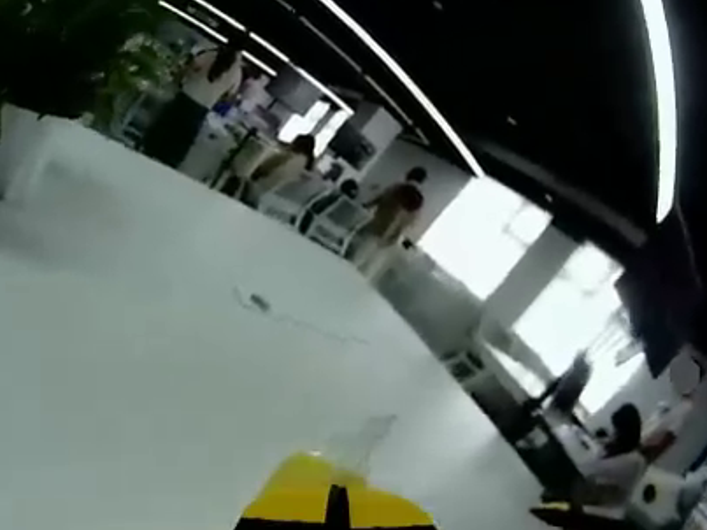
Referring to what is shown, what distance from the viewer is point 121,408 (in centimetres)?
24.4

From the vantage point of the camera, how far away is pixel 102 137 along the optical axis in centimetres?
74.1

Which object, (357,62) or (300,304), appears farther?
(357,62)

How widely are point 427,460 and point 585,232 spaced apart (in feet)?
16.339

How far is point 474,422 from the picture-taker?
82.2 centimetres

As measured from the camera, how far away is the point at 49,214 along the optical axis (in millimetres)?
367

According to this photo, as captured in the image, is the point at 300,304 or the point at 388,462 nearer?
the point at 388,462

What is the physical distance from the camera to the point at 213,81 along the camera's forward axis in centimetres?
228.1

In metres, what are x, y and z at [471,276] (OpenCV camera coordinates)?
(1.676, 0.140, 5.132)

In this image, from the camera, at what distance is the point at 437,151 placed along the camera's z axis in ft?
20.003

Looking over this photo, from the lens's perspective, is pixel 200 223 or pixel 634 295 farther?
pixel 634 295

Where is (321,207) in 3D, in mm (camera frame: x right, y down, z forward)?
(-282, -517, 3341)

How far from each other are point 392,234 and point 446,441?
3.119 meters

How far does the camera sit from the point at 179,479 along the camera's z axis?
227mm

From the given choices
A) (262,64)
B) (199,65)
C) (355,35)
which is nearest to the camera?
(199,65)

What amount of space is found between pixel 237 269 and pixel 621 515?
707 millimetres

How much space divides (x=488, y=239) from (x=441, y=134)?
6.601 feet

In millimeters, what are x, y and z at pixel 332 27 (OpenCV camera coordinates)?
(-251, -3294, 4356)

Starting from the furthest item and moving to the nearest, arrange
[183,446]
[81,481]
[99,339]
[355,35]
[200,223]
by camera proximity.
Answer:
1. [355,35]
2. [200,223]
3. [99,339]
4. [183,446]
5. [81,481]

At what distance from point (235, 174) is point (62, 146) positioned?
271.0 cm

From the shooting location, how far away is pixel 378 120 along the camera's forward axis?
6095 millimetres

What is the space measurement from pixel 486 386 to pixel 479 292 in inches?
114.56

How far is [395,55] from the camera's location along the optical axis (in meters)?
3.881
